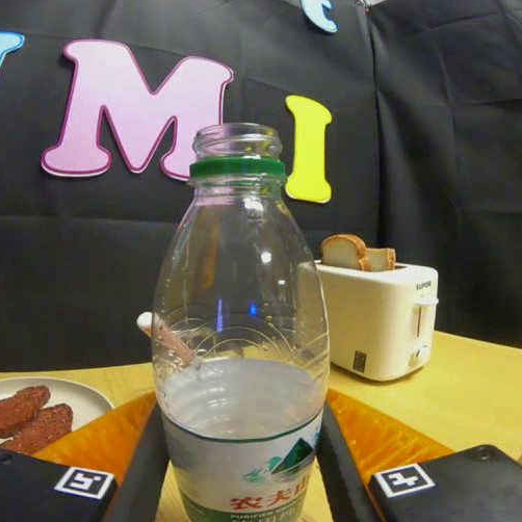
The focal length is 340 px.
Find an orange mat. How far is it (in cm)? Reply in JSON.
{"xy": [395, 439], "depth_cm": 9.2}
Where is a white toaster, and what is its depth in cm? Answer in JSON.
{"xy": [380, 318], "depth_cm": 38.3}
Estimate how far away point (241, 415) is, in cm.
9.4
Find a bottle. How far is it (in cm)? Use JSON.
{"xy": [239, 355], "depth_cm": 9.6}
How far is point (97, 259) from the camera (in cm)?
47.0
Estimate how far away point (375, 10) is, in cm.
98.2
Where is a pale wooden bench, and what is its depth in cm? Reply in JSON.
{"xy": [488, 396], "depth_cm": 31.6}
